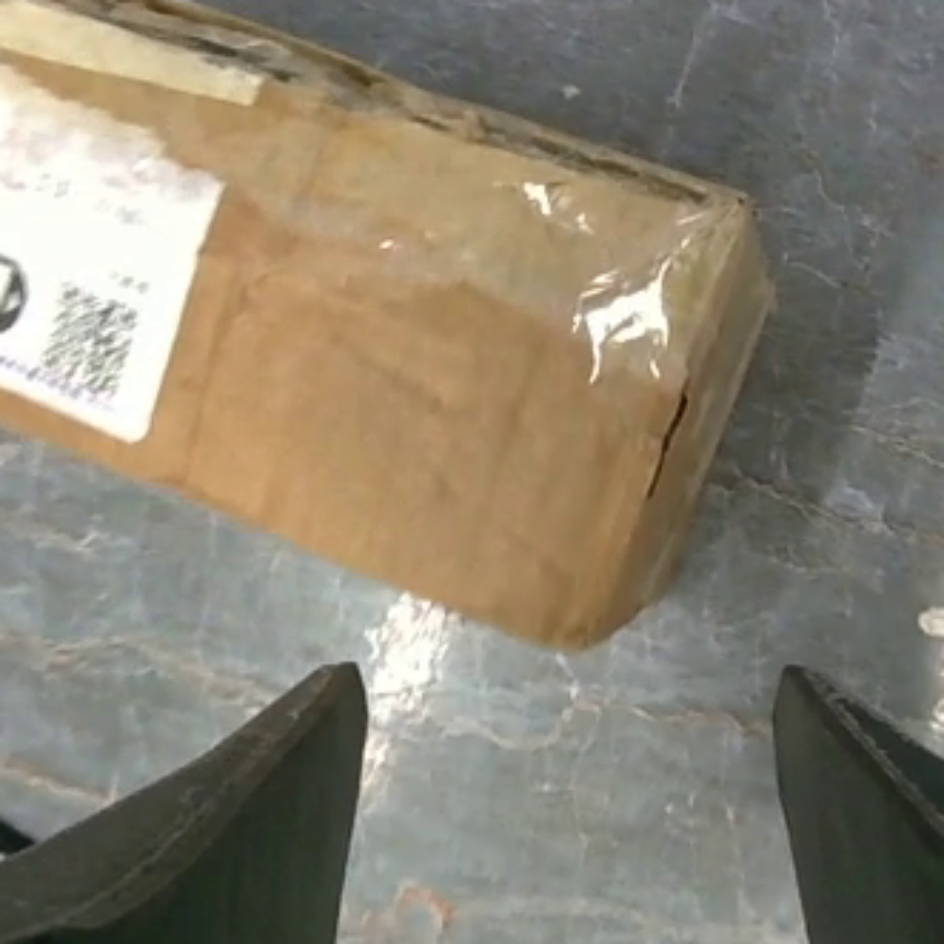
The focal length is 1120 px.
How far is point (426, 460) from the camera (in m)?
0.175
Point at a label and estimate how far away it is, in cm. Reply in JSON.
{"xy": [9, 232], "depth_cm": 18.8}
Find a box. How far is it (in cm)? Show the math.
Pixel: (414, 332)
Edges: (105, 463), (260, 30)
Size in the image = √((260 - 105)² + (463 - 30)²) = 460 px
Actual size ≈ 7.5 cm
Distance from the camera = focal length × actual size / size in the image = 1120 × 7.5 / 460 = 18.3 cm
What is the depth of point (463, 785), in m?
0.255
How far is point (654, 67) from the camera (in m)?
0.235
